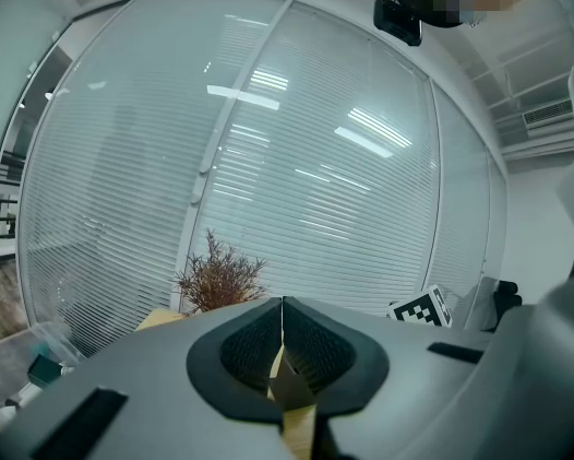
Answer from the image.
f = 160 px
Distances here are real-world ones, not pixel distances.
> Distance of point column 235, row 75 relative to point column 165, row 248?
Approximately 660 mm.
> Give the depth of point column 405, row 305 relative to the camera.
Approximately 186 mm.
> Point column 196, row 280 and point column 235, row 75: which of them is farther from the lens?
Point column 235, row 75.
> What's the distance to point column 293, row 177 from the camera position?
Approximately 540 mm.
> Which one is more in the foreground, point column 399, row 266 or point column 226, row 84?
Point column 226, row 84.
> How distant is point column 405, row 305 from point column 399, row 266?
Approximately 612 mm.
